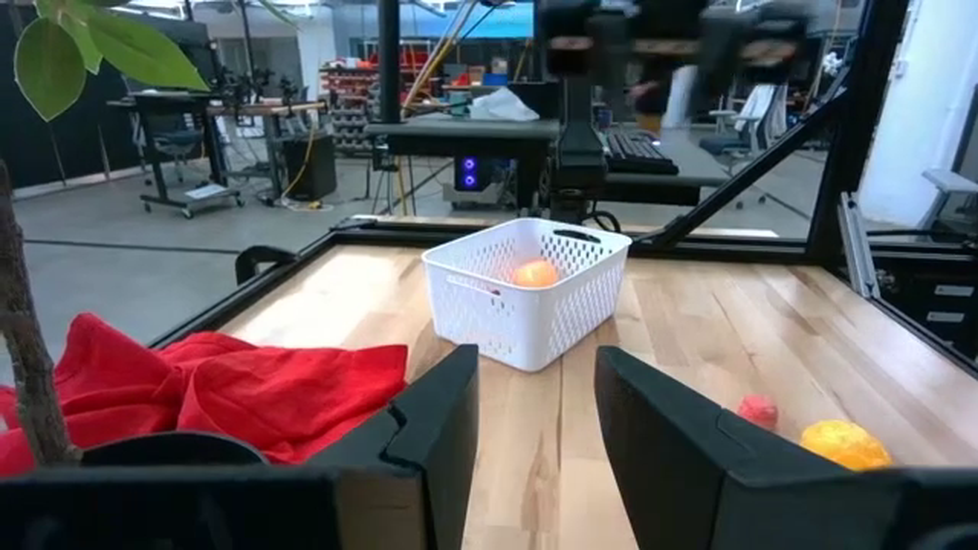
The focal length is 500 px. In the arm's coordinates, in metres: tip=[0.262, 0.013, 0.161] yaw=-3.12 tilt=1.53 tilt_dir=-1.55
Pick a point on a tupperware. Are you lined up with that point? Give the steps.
Tupperware: pixel (526, 291)
Spot straight below the gripper: below the image
Offset right in the image ≈ 0.016 m
Offset up in the image ≈ 0.276 m
Image right, in the arm's axes = (cos(yaw), sin(yaw)) = (cos(-3.12), sin(-3.12)) = (-1.000, -0.022)
Image up, in the arm's axes = (-sin(yaw), cos(yaw)) = (0.022, -1.000)
Move = offset right * image right + offset up * image up = 0.016 * (-1.000, -0.022) + 0.276 * (0.022, -1.000) = (-0.010, -0.276) m
Goal = tip + move = (0.262, 0.013) + (-0.010, -0.276) = (0.252, -0.263) m
Length of the move = sqrt((-0.010)^2 + (-0.276)^2) = 0.276 m
Lined up (within 0.02 m)? 0.276 >= 0.02, so no
